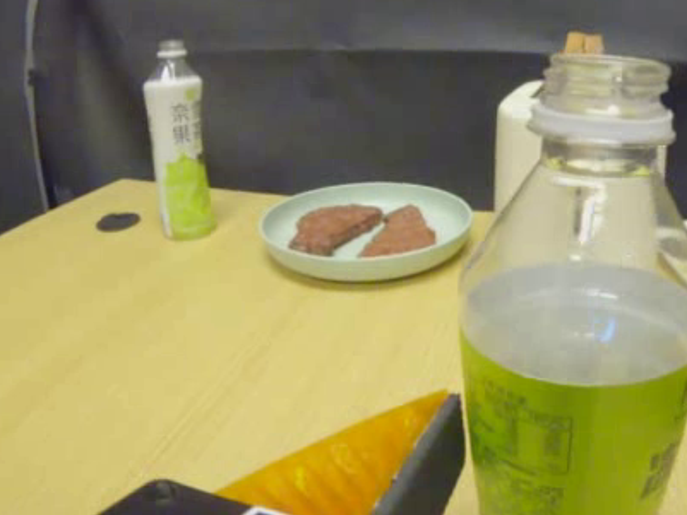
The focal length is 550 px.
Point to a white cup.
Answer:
[518,142]

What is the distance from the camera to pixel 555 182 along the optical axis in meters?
0.114

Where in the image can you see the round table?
(64,361)

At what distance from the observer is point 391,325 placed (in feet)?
1.298

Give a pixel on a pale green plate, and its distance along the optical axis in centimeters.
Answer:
(365, 230), 54.3 centimeters

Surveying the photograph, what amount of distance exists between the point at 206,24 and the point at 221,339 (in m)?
0.531

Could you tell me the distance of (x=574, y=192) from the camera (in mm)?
110

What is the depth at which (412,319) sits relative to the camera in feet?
1.325

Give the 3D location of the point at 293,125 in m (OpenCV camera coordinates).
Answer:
(-0.074, -0.189, 0.713)

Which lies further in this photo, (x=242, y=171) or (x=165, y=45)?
(x=242, y=171)

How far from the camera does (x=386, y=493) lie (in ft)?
0.361

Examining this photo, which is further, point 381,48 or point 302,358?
point 381,48

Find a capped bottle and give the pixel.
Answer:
[180,142]

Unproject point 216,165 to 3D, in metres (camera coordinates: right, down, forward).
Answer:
(-0.192, -0.138, 0.778)

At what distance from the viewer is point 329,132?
70.0 centimetres

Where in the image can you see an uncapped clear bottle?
(583, 361)

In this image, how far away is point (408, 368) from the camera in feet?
1.120

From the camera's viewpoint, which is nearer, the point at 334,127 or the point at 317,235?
the point at 317,235

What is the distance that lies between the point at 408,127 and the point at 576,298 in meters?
0.587

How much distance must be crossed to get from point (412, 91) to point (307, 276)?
12.19 inches

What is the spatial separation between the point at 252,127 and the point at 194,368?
0.472m

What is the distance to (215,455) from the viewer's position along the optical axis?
0.868ft
